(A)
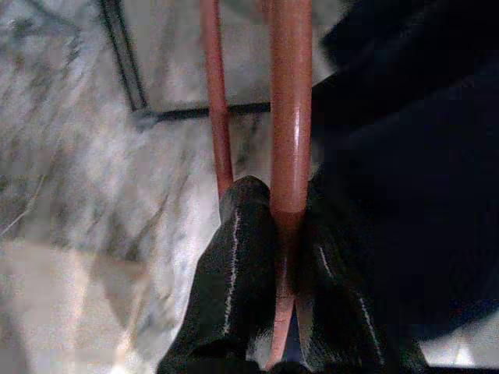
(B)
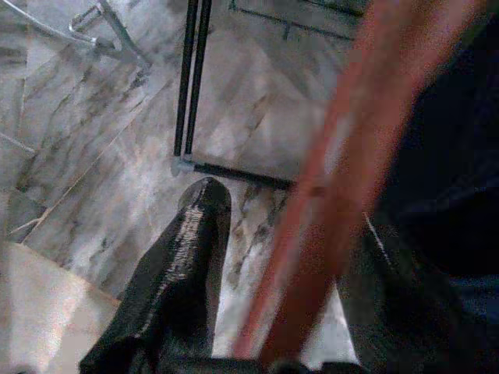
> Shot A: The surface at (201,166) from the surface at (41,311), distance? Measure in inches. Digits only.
18.3
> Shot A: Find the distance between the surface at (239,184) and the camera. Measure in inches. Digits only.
3.7
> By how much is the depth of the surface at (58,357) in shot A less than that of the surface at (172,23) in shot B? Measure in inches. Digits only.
13.8
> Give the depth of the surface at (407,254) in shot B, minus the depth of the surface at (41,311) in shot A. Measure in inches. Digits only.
-23.6
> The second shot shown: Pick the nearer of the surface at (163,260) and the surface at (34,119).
surface at (163,260)
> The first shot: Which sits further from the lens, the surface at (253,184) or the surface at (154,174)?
surface at (154,174)
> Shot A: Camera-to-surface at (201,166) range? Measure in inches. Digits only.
31.1
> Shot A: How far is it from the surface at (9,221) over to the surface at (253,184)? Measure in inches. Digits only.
32.7
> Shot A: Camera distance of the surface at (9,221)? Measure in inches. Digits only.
28.0
